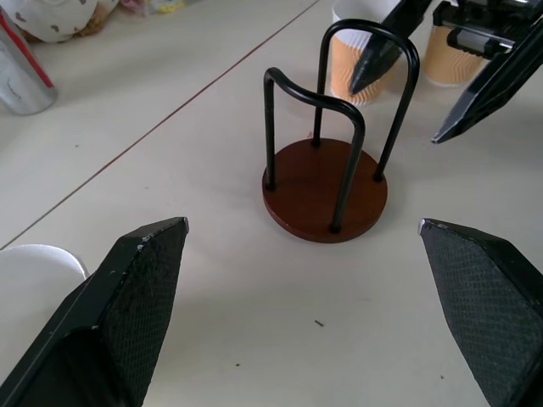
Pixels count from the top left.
### How far does the point at (299, 387) lie from the point of view of this shot?
197 millimeters.

### is the point at (331, 172) more distant from the lens than the point at (430, 222)
Yes or no?
Yes.

### depth from camera for the point at (209, 68)
372 millimeters.

### Compute the depth of the point at (385, 159) in camera coordinates.
250 millimeters.

### Looking at this photo, would you say the point at (268, 186) is nearer to the camera than the point at (48, 118)? Yes or no?
Yes.

### So how far is the point at (385, 159) from the point at (430, 222)?
163 millimeters.

